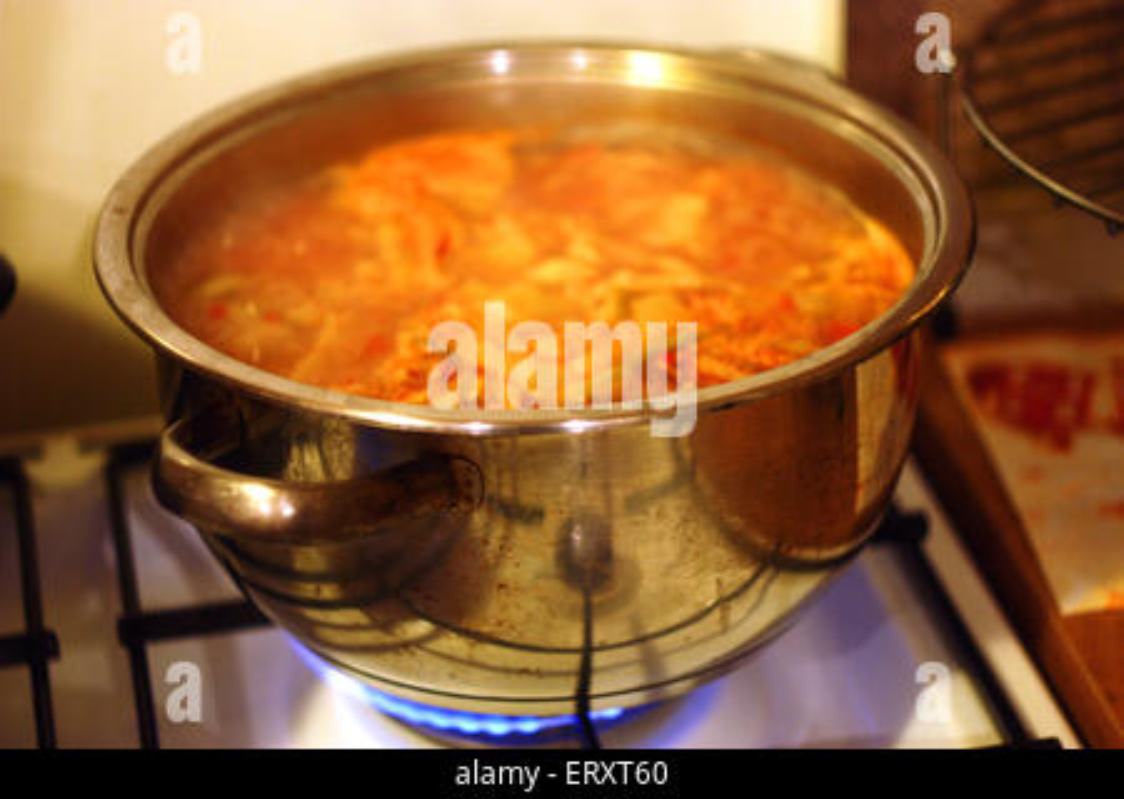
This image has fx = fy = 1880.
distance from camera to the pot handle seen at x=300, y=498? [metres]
In camera coordinates, the pot handle seen at x=300, y=498 has a depth of 0.48 m.
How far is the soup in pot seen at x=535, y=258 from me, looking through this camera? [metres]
The soup in pot seen at x=535, y=258 appears at a camera distance of 0.65 m.
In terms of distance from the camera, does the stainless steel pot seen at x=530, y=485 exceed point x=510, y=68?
no
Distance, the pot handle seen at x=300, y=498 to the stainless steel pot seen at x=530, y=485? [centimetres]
The distance of the pot handle seen at x=300, y=498 from the stainless steel pot seen at x=530, y=485 is about 6 cm.
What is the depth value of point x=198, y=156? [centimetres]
From the lens, point x=198, y=156 is about 62 cm away.
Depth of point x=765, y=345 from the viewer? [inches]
From where the picture was taken, point x=765, y=345 is about 23 in away.
